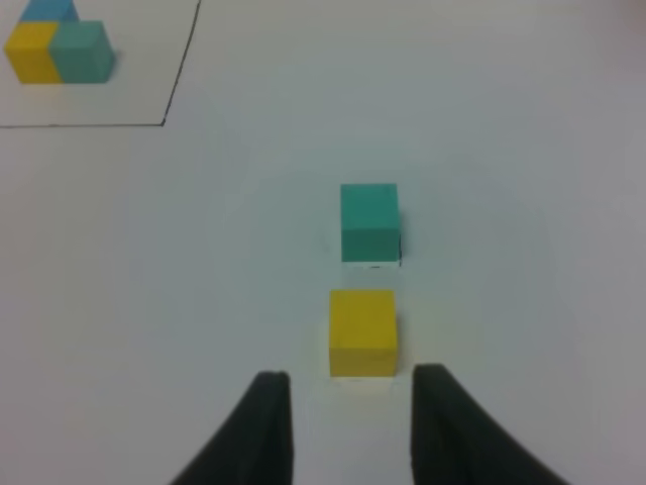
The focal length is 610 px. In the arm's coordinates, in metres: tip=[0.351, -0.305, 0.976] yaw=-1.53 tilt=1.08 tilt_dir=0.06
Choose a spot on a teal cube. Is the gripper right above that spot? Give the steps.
Teal cube: pixel (370, 221)
Going straight down, the gripper lands: below the picture
Error right in the picture ≈ 0.022 m
Error up in the picture ≈ 0.224 m
Picture right, in the arm's axes = (cos(yaw), sin(yaw)) = (cos(-1.53), sin(-1.53)) = (0.041, -0.999)
Picture up, in the arm's axes = (-sin(yaw), cos(yaw)) = (0.999, 0.041)
Move = error right × picture right + error up × picture up = 0.022 × (0.041, -0.999) + 0.224 × (0.999, 0.041) = (0.225, -0.013) m
Target = tip + move = (0.351, -0.305) + (0.225, -0.013) = (0.576, -0.318) m
Length of the move = √(0.225² + (-0.013)²) = 0.225 m
Lined up (within 0.02 m)? 0.225 ≥ 0.02, so no
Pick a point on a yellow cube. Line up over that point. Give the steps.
Yellow cube: pixel (362, 331)
Going straight down, the gripper lands: below the picture
Error right in the picture ≈ 0.012 m
Error up in the picture ≈ 0.139 m
Picture right, in the arm's axes = (cos(yaw), sin(yaw)) = (cos(-1.53), sin(-1.53)) = (0.041, -0.999)
Picture up, in the arm's axes = (-sin(yaw), cos(yaw)) = (0.999, 0.041)
Move = error right × picture right + error up × picture up = 0.012 × (0.041, -0.999) + 0.139 × (0.999, 0.041) = (0.139, -0.006) m
Target = tip + move = (0.351, -0.305) + (0.139, -0.006) = (0.490, -0.311) m
Length of the move = √(0.139² + (-0.006)²) = 0.139 m
Lined up already (within 0.02 m)? 0.139 ≥ 0.02, so no
